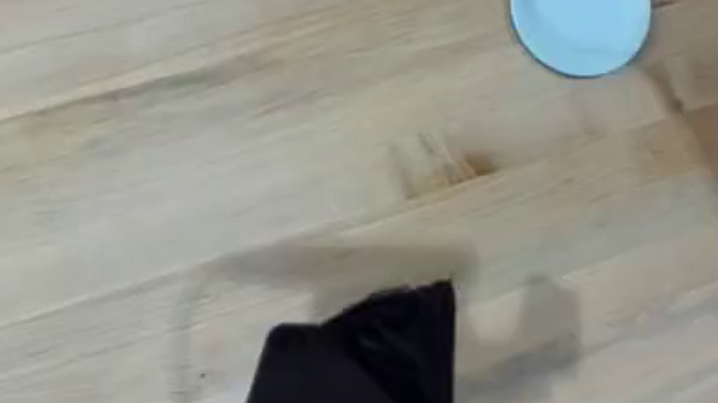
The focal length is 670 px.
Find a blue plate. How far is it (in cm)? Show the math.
Pixel: (581, 4)
Edge pixels: (508, 6), (652, 6)
Span in the image = 652 - 508 = 144 px
Actual span ≈ 11.8 cm
Distance = focal length × actual span / span in the image = 670 × 11.8 / 144 = 54.9 cm
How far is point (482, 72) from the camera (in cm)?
51.9
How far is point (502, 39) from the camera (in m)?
0.523
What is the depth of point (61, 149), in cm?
46.8
